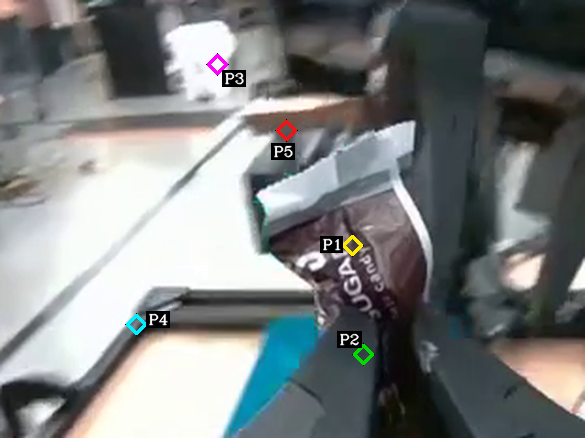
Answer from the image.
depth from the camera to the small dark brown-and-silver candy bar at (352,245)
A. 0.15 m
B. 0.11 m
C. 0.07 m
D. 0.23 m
B
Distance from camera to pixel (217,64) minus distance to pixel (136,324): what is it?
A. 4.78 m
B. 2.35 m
A
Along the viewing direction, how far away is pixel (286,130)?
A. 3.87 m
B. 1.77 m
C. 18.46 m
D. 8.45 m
B
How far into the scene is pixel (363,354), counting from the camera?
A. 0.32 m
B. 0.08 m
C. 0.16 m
B
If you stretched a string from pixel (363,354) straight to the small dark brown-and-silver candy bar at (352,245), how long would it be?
0.03 m
